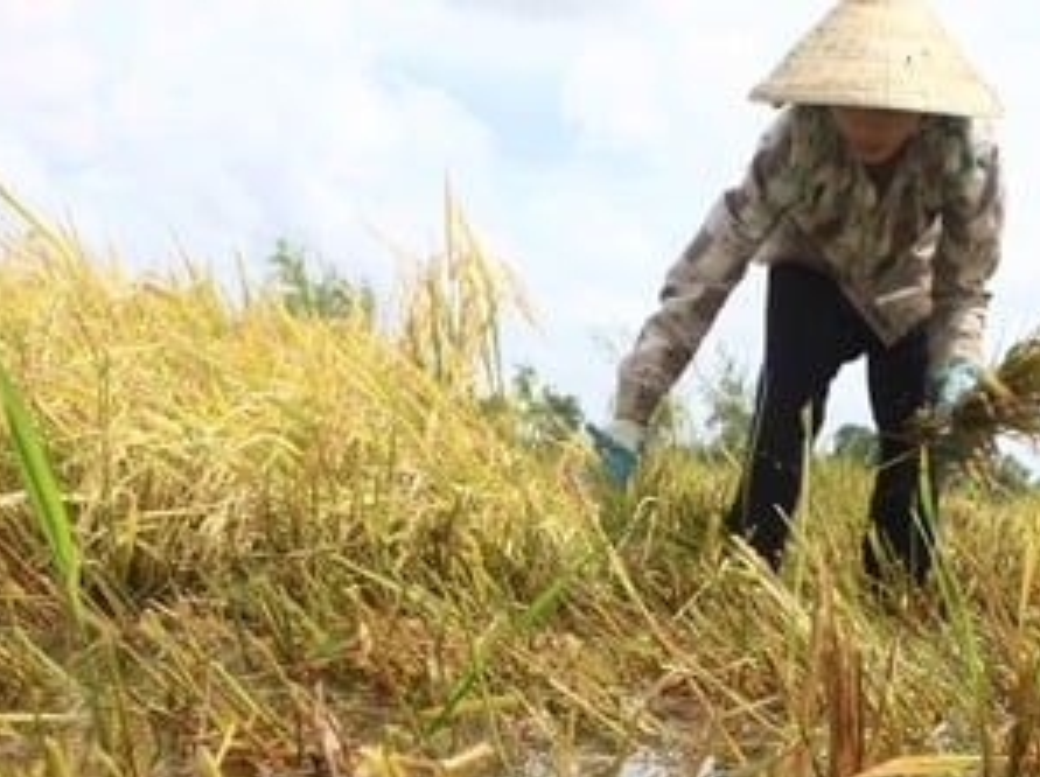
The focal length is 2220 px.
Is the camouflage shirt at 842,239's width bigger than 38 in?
no
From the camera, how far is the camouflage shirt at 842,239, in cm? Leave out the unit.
393.5
